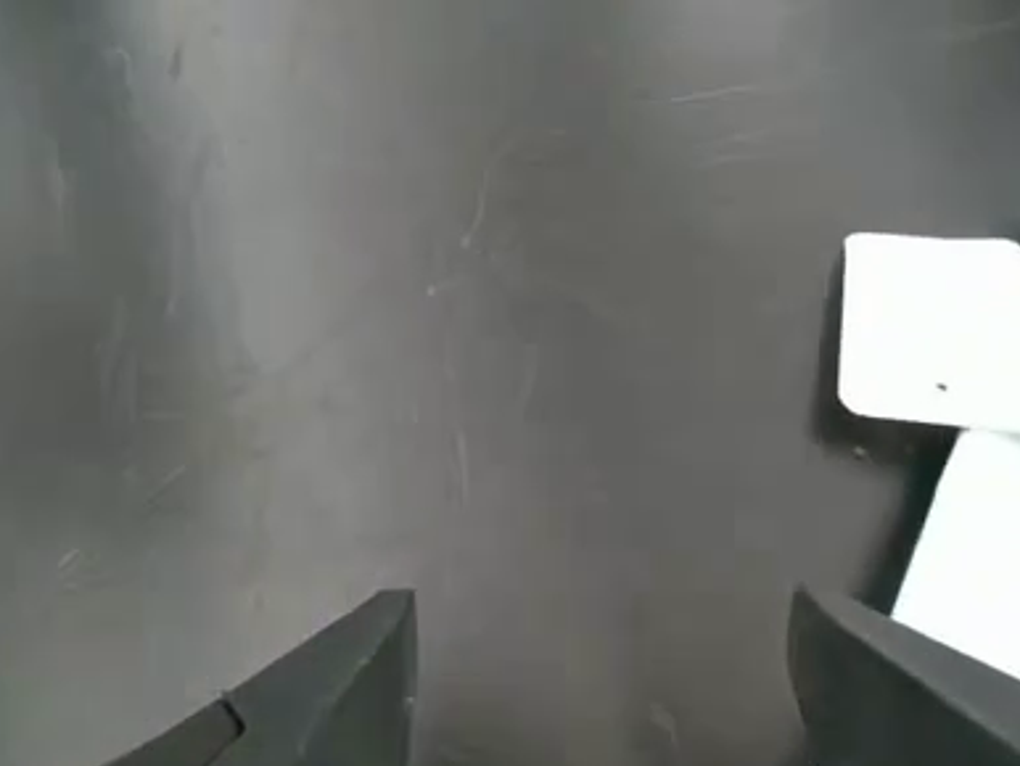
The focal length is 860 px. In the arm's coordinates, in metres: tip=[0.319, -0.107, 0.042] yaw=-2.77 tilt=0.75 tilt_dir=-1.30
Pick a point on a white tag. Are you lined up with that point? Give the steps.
White tag: pixel (936, 368)
Spot straight below the gripper: (565, 693)
Gap right in the image ≈ 0.070 m
Gap up in the image ≈ 0.059 m
Image right, in the arm's axes = (cos(yaw), sin(yaw)) = (cos(-2.77), sin(-2.77)) = (-0.932, -0.363)
Image up, in the arm's axes = (-sin(yaw), cos(yaw)) = (0.363, -0.932)
Move = gap right · image right + gap up · image up = 0.070 · (-0.932, -0.363) + 0.059 · (0.363, -0.932) = (-0.044, -0.080) m
Target = tip + move = (0.319, -0.107) + (-0.044, -0.080) = (0.275, -0.187) m
Length of the move = √((-0.044)² + (-0.080)²) = 0.091 m
Lined up (within 0.02 m)? 0.091 ≥ 0.02, so no
